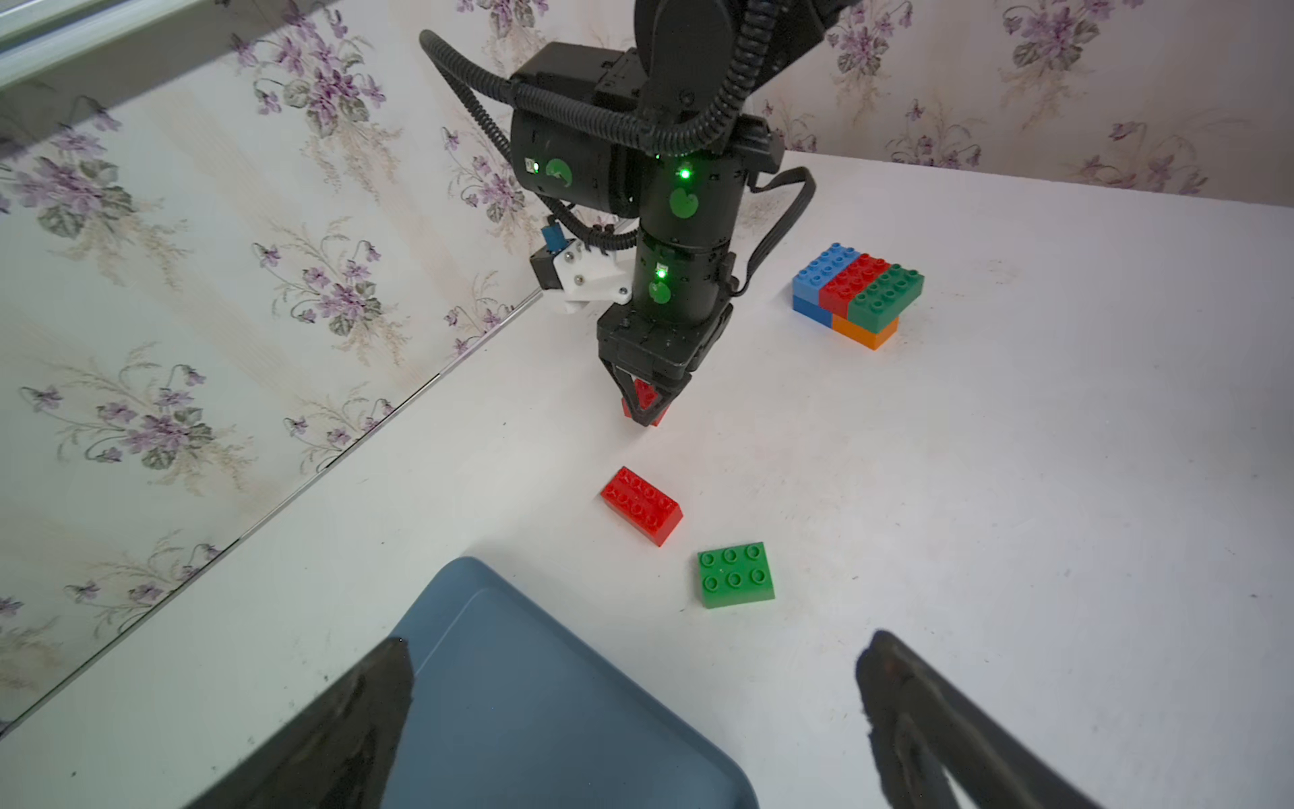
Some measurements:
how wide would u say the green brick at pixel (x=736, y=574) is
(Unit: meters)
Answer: Somewhere near 0.049 meters.
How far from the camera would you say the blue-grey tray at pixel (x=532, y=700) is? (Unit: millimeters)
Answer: It's roughly 318 millimeters from the lens.
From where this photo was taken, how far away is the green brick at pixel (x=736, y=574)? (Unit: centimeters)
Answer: The depth is 31.2 centimeters.
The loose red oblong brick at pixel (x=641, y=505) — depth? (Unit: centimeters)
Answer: About 36.5 centimeters from the camera.
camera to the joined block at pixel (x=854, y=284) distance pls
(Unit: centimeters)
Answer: Close to 42.1 centimeters.
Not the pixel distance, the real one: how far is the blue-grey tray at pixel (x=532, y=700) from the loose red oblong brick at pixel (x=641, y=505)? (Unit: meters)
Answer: roughly 0.148 meters
